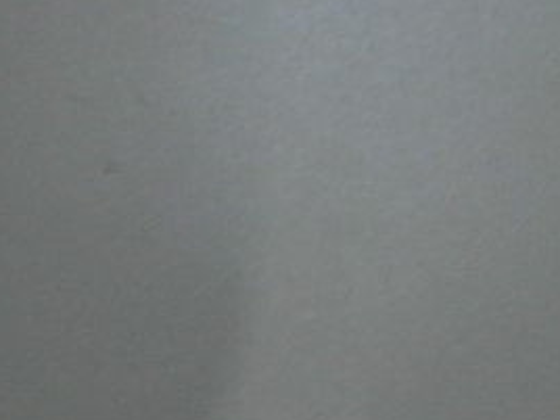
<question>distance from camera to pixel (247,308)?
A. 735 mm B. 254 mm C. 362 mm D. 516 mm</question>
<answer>B</answer>
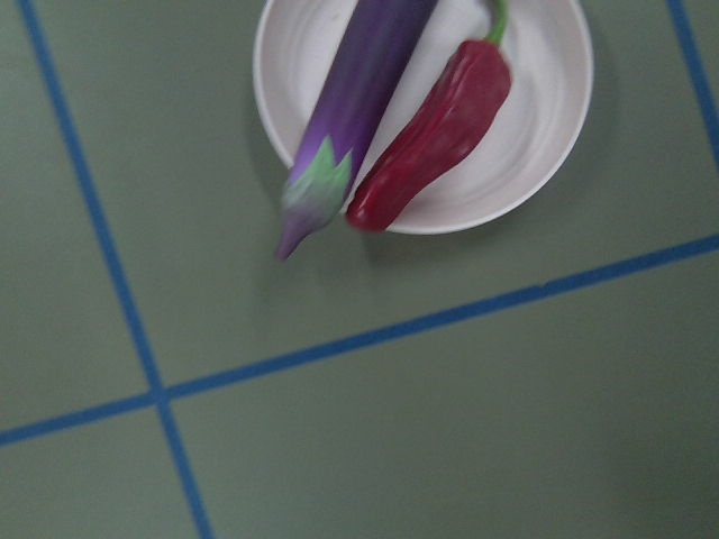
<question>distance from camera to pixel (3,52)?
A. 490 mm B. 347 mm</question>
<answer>B</answer>
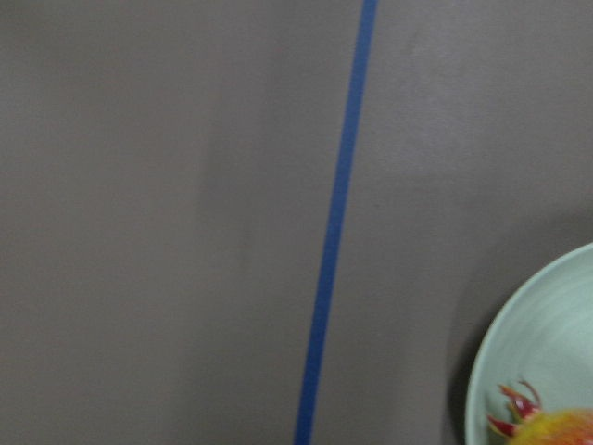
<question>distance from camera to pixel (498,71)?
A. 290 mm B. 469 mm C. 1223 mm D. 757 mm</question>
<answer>A</answer>
